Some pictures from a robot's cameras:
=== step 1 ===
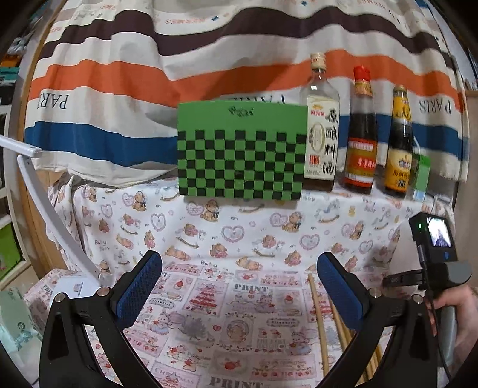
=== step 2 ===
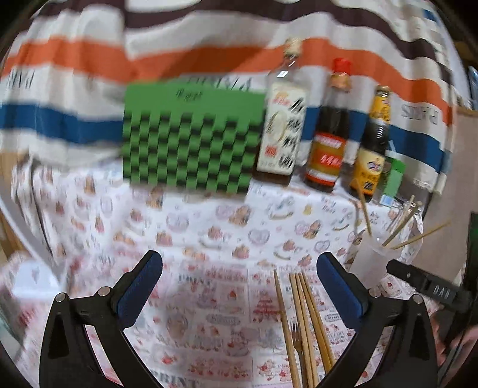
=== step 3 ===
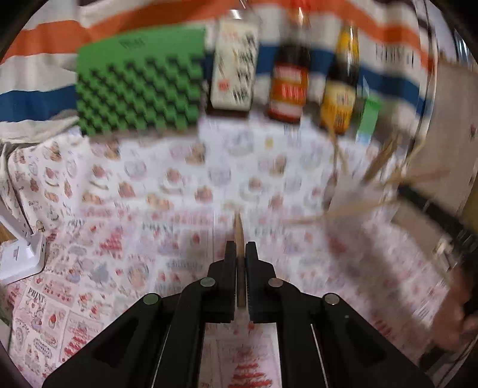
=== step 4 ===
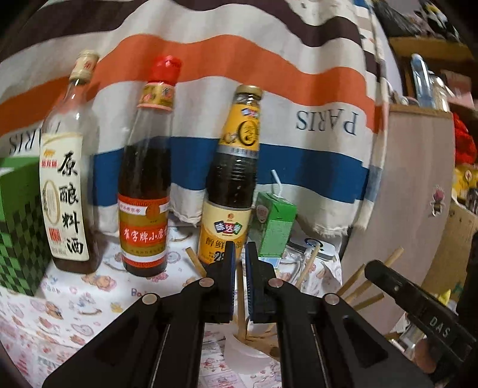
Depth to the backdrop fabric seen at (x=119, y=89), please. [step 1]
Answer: 22.6 centimetres
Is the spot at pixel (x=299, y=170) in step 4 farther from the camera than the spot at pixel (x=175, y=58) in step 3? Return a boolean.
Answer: True
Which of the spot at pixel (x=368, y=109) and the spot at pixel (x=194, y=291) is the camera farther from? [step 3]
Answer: The spot at pixel (x=368, y=109)
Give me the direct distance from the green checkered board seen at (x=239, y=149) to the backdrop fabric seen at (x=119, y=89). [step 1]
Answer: 24.1 centimetres
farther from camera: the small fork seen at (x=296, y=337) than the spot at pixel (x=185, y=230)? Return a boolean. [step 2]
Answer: False
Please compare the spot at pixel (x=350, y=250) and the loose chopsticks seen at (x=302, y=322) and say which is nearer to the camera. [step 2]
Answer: The loose chopsticks seen at (x=302, y=322)
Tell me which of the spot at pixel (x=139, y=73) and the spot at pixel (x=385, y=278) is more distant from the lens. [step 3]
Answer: The spot at pixel (x=385, y=278)
